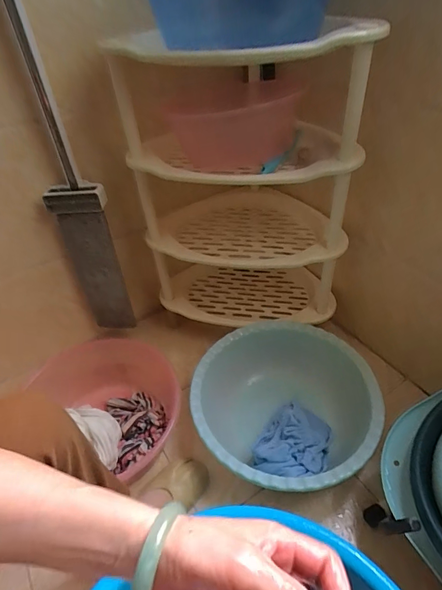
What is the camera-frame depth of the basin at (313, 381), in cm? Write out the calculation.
Edge pixels: (189, 407), (385, 407)
True span across the view ≈ 42.5 cm
Span in the image = 385 − 189 = 196 px
Focal length ≈ 370 px
Distance from the camera = focal length × true span / span in the image = 370 × 42.5 / 196 = 80.2 cm
